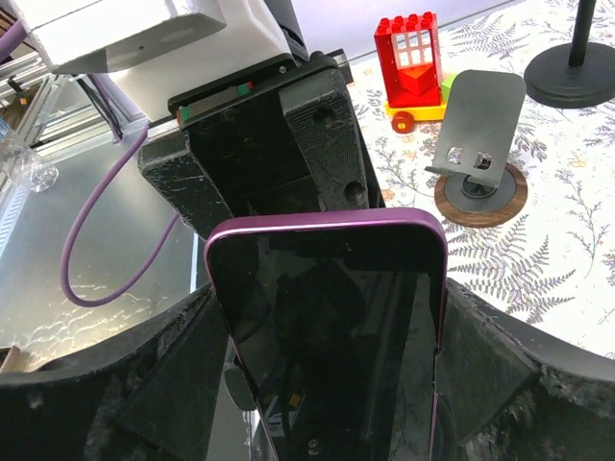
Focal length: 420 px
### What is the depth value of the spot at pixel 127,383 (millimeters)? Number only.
76

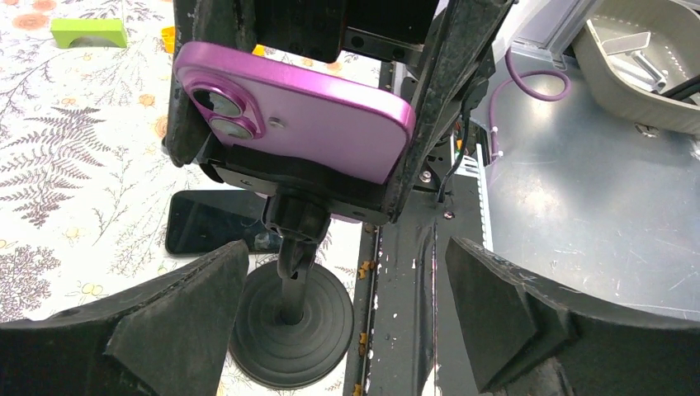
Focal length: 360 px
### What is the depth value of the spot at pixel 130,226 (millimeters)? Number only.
339

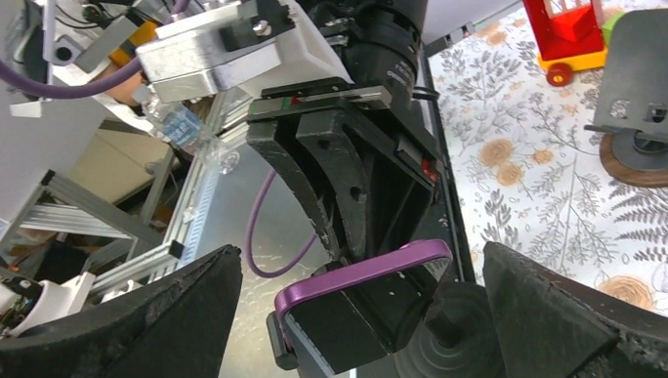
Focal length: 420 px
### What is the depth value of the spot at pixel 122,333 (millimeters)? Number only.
79

